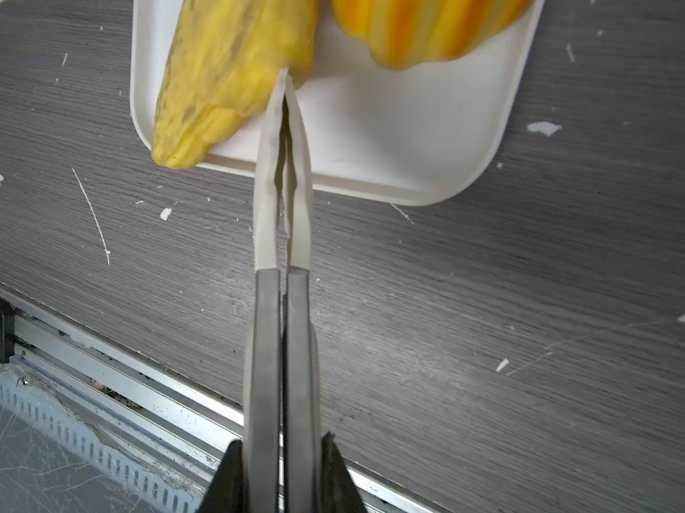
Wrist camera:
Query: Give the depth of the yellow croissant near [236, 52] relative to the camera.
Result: 14.4 cm
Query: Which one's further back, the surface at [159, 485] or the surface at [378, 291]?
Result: the surface at [159, 485]
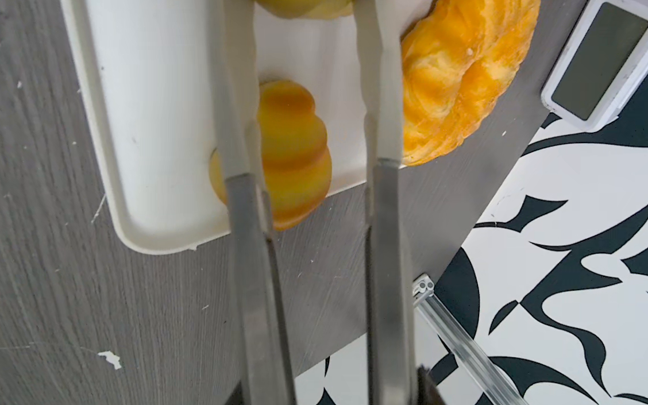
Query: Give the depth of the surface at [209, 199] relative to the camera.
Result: 24.3 cm
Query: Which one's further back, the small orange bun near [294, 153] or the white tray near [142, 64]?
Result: the small orange bun
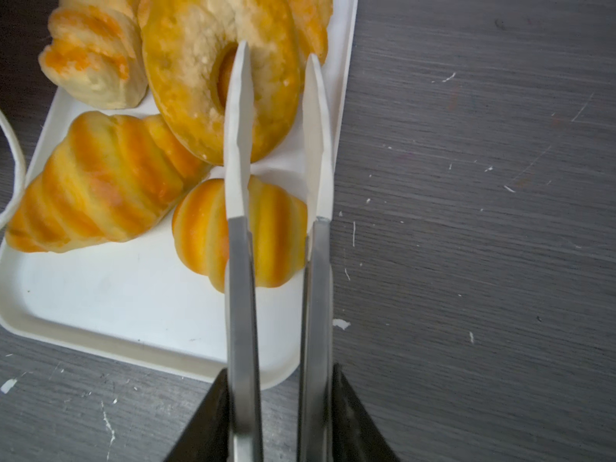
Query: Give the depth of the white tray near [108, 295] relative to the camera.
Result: 16.7 cm
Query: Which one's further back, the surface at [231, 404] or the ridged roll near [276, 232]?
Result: the ridged roll near [276, 232]
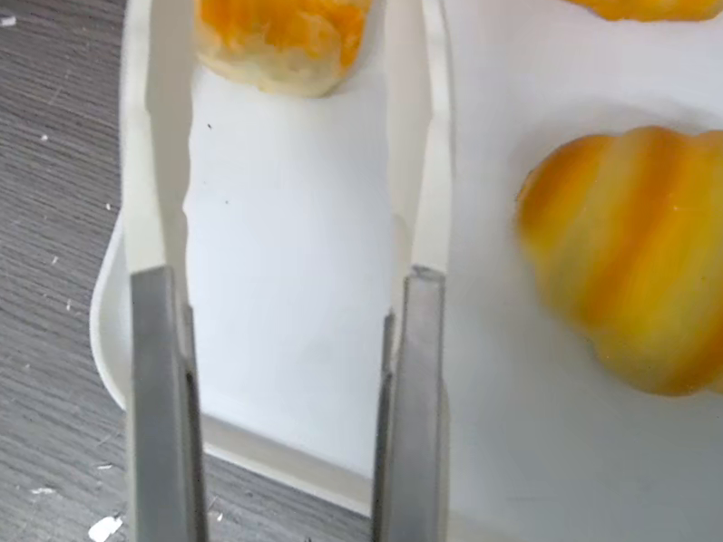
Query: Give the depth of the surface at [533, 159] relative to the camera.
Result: 20.9 cm
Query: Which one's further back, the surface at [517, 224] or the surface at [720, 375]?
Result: the surface at [517, 224]
